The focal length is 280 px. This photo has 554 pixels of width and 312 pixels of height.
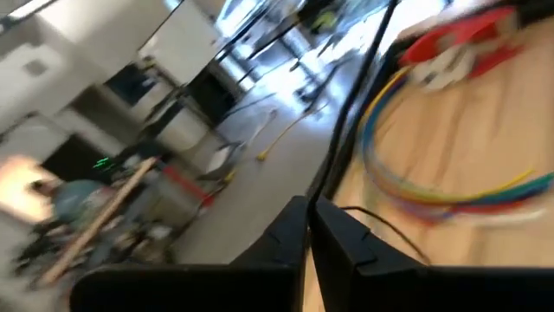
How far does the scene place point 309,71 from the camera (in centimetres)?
288.1

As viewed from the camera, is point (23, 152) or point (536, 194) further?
point (23, 152)

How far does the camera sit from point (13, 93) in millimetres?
3196

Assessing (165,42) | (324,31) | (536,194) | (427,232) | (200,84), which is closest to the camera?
(536,194)

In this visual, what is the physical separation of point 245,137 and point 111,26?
7.638 ft

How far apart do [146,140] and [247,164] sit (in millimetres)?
1107

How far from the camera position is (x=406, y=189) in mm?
318

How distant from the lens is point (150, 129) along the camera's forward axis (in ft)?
9.49

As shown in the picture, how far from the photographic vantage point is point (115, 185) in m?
2.70

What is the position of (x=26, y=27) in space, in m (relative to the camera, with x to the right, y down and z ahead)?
(-2.958, -1.536, 3.246)

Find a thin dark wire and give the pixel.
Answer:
(344, 107)

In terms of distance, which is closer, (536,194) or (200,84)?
(536,194)

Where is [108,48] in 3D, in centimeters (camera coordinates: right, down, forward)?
(-226.5, -145.4, 367.4)

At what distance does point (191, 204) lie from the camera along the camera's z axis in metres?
3.14

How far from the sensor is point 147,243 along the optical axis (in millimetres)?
2994

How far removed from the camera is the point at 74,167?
9.828 ft

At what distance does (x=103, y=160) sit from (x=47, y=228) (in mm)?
837

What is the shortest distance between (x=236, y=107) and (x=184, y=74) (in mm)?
977
